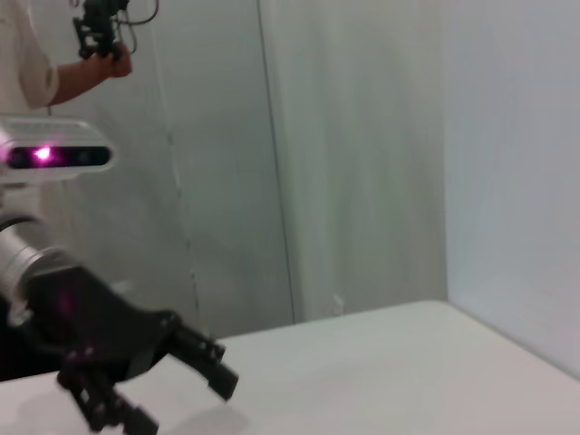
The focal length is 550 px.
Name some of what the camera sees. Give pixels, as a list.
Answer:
- pink light [42, 154]

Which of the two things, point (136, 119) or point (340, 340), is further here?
point (136, 119)

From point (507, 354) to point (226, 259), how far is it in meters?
1.348

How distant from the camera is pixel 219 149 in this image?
5.919ft

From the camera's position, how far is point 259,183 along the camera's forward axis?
1.842 metres

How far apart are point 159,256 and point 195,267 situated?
12.6cm

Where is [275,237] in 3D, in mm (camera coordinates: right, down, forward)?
(-74, 66, 1904)

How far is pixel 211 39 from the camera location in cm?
169.6

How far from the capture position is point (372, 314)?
82.6 centimetres

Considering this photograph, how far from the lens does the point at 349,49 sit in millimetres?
1115

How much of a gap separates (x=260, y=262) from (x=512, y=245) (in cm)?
132.1

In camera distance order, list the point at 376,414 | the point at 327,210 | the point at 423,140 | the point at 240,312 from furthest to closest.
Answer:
the point at 240,312 > the point at 327,210 > the point at 423,140 > the point at 376,414

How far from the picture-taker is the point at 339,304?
4.801ft

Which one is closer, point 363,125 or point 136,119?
point 363,125

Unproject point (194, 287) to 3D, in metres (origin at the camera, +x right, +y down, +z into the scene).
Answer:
(-0.357, 0.242, 1.925)

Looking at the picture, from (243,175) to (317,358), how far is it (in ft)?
3.933

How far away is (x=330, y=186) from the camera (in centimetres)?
136.9

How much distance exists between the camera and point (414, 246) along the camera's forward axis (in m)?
1.011
